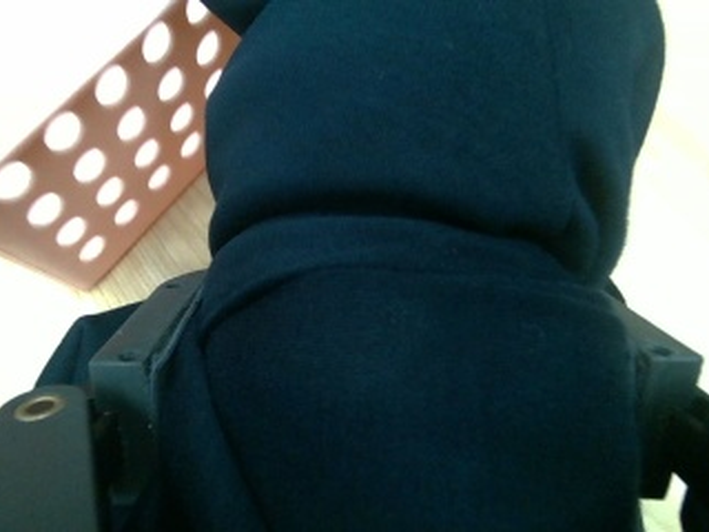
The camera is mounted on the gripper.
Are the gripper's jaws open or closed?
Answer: Open, with fabric between them
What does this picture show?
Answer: Dark navy fabric fills most of the view between two dark gripper jaws, with a pinkish-brown panel full of round holes at the upper left on a light wood-like surface.
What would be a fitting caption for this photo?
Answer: A gripper with dark blue fabric bunched between its jaws.
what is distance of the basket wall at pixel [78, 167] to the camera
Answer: 112 millimetres
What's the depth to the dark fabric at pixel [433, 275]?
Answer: 59 millimetres
